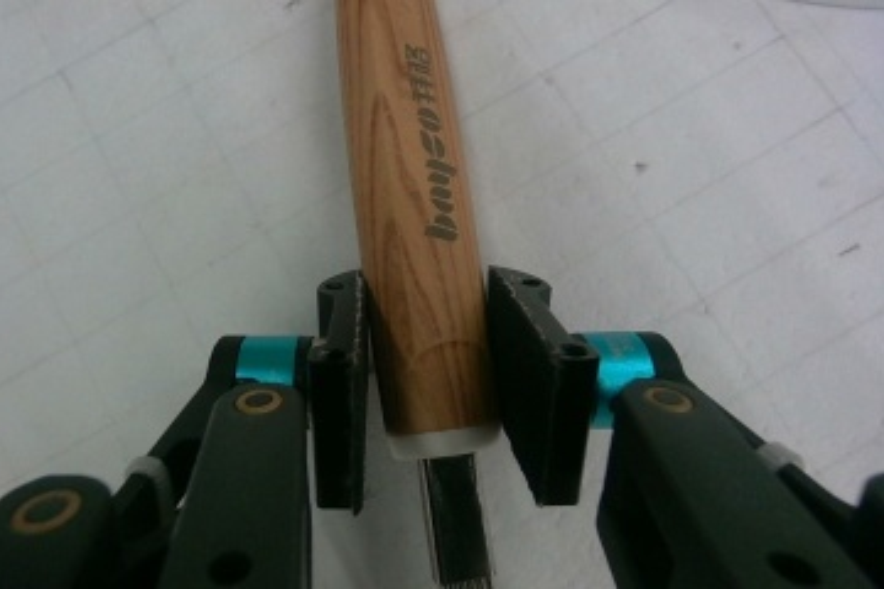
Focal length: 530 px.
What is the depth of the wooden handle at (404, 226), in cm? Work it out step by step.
True span ≈ 1.9 cm
Endpoints: (360, 232), (472, 217)
Apparent span = sqrt((472 - 360)^2 + (232 - 217)^2) = 113 px
Depth = focal length * true span / apparent span = 530 * 1.9 / 113 = 8.9 cm
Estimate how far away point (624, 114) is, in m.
0.116
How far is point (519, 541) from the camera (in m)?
0.106
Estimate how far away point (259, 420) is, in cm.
6.5
